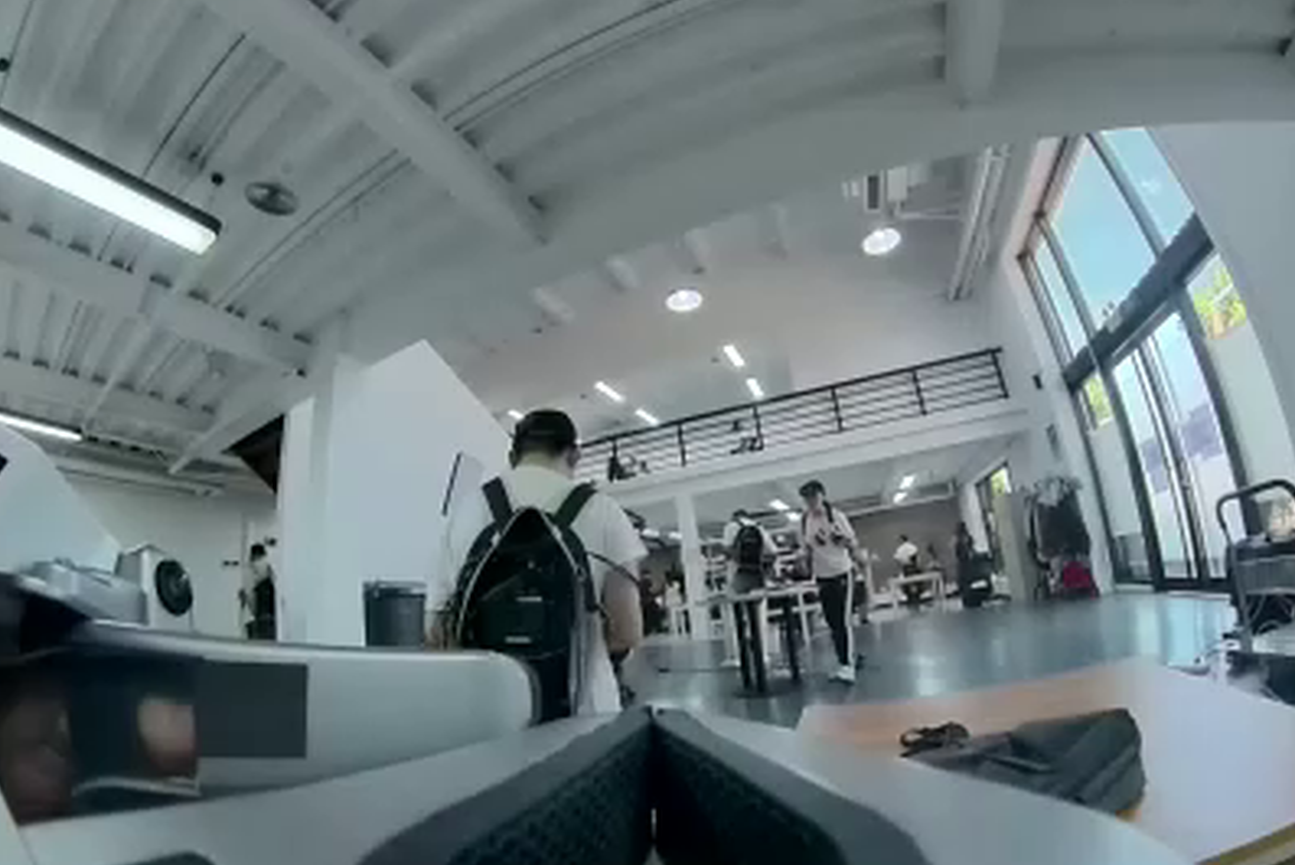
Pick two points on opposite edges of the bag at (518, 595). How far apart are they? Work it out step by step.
True span ≈ 29.3 cm
Endpoints: (459, 582), (596, 612)
Apparent span = sqrt((596 - 459)^2 + (612 - 582)^2) = 140 px
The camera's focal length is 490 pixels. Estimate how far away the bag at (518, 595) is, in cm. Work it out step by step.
Depth = focal length * true span / apparent span = 490 * 29.3 / 140 = 102.5 cm
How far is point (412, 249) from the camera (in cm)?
222.6
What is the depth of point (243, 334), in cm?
246.3
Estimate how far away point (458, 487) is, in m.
2.89
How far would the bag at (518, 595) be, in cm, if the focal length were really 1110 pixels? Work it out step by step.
Depth = focal length * true span / apparent span = 1110 * 29.3 / 140 = 232.3 cm
